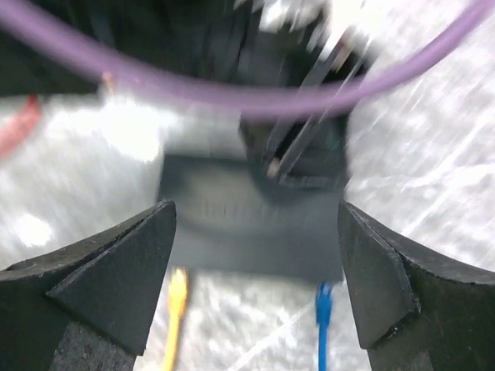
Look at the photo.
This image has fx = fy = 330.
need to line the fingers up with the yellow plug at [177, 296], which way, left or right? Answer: Going by the photo, left.
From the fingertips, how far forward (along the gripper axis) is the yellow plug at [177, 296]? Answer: 7 millimetres forward.
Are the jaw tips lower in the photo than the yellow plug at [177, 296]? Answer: No.
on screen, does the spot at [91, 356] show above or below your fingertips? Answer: In the photo, the spot at [91, 356] is below the fingertips.
